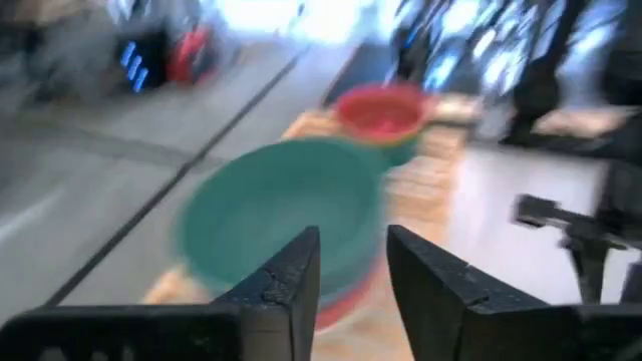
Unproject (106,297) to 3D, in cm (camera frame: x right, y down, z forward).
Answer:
(-95.2, 50.0, 140.8)

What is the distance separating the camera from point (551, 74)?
1.847 feet

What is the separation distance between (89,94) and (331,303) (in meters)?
3.470

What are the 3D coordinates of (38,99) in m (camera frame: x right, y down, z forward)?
(-2.535, -0.741, 2.851)

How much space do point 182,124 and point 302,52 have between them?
132.6 cm

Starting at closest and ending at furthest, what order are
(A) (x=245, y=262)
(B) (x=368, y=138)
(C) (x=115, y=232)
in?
(A) (x=245, y=262) < (B) (x=368, y=138) < (C) (x=115, y=232)

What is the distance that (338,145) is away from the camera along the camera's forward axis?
257 millimetres

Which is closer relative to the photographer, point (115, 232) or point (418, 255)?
point (418, 255)

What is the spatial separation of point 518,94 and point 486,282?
2.220 ft

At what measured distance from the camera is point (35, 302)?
142.5 centimetres

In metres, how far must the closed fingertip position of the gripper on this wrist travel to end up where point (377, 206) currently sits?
0.113

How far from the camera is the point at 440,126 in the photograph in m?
0.461

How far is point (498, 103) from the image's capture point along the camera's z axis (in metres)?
0.735

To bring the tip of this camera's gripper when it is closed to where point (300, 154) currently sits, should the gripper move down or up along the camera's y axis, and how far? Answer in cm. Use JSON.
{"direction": "up", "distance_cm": 4.3}

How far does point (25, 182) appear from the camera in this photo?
208.0 centimetres

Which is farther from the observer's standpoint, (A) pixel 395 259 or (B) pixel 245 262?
(B) pixel 245 262

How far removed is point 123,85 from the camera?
2.801 m

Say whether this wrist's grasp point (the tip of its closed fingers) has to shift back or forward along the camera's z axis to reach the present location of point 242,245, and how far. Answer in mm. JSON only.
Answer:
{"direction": "forward", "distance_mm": 143}

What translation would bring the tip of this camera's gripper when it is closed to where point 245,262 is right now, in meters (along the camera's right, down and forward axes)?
(-0.069, 0.040, 0.134)

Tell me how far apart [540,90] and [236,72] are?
105.90 inches

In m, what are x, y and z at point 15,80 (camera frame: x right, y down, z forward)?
(-2.499, -0.831, 2.606)

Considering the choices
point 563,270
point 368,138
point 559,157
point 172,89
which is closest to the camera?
point 368,138

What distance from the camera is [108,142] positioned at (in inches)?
90.33

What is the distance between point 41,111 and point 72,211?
158.5cm

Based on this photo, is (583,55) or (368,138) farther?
(583,55)

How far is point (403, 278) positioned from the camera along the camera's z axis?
0.089 metres

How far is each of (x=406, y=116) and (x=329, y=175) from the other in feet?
0.686
